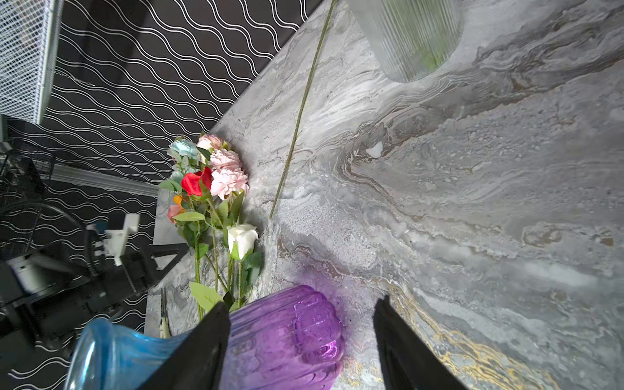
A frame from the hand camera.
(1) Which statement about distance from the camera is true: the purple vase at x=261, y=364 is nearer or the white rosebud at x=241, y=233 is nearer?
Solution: the purple vase is nearer
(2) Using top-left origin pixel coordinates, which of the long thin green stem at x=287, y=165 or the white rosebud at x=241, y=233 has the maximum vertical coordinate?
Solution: the white rosebud
